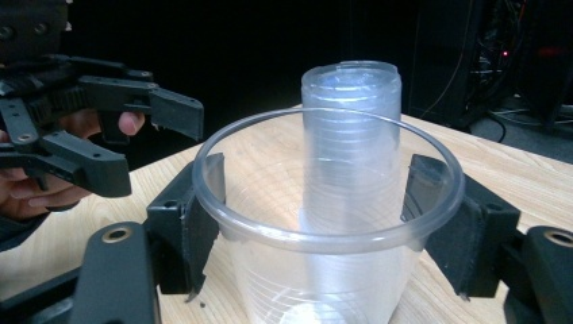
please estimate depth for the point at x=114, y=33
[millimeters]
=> 747 millimeters
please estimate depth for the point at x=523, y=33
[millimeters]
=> 1574 millimeters
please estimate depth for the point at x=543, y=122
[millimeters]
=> 1355 millimeters
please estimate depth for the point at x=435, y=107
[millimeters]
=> 1401 millimeters
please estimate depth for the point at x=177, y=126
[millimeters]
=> 196 millimeters
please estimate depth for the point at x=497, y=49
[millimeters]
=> 1528 millimeters
